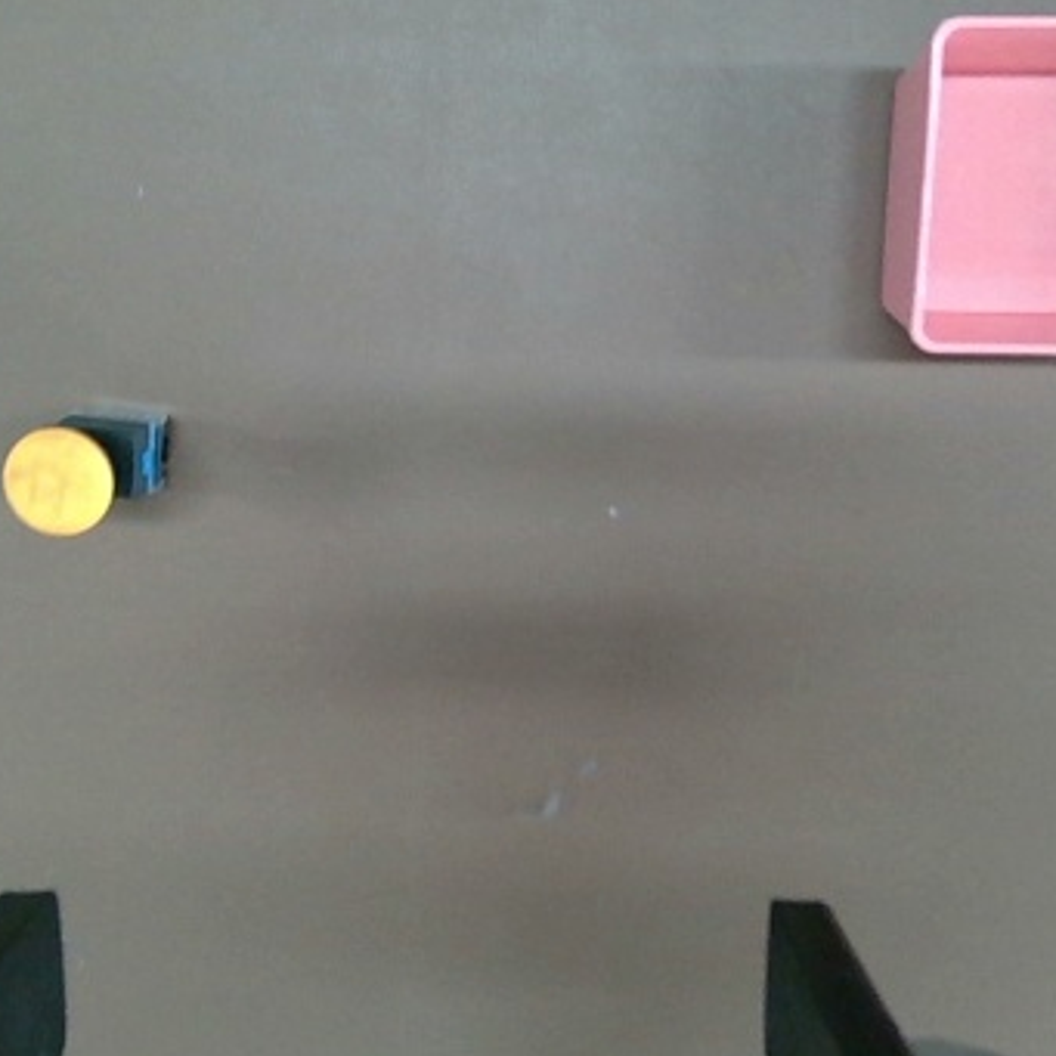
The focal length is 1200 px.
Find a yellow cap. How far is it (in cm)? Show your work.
Location: (54, 472)
Edge pixels: (4, 481), (113, 481)
Size in the image = 113 - 4 = 109 px
Real size ≈ 3.9 cm
Depth = focal length · real size / size in the image = 1200 · 3.9 / 109 = 42.9 cm
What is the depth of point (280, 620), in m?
0.513
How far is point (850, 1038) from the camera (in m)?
0.115
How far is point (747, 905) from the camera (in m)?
0.533
